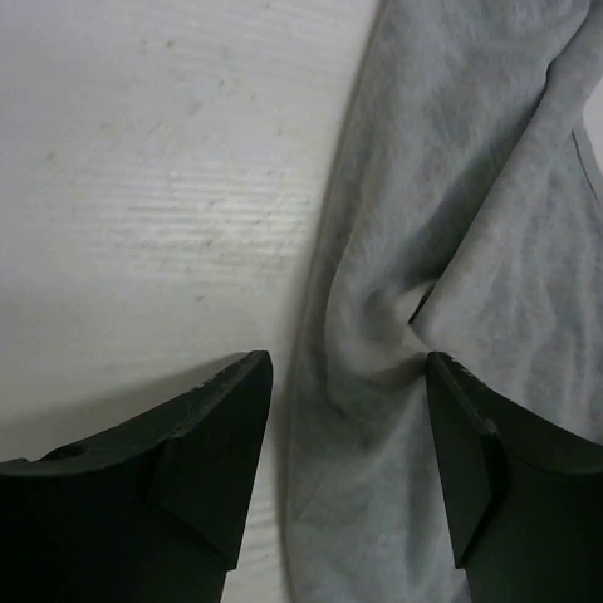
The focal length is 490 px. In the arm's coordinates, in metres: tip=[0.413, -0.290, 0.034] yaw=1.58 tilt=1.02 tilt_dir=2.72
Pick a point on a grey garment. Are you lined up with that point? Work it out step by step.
Grey garment: pixel (478, 241)
Where the gripper would land if lowered vertically: (332, 360)
Offset right in the image ~ 0.054 m
Offset up in the image ~ 0.041 m
Image right, in the arm's axes = (cos(yaw), sin(yaw)) = (cos(1.58), sin(1.58)) = (-0.009, 1.000)
Image up, in the arm's axes = (-sin(yaw), cos(yaw)) = (-1.000, -0.009)
Move = offset right * image right + offset up * image up = 0.054 * (-0.009, 1.000) + 0.041 * (-1.000, -0.009) = (-0.041, 0.054) m
Goal = tip + move = (0.413, -0.290) + (-0.041, 0.054) = (0.372, -0.236) m
Length of the move = sqrt((-0.041)**2 + 0.054**2) = 0.068 m
Lined up (within 0.02 m)? 0.068 >= 0.02, so no
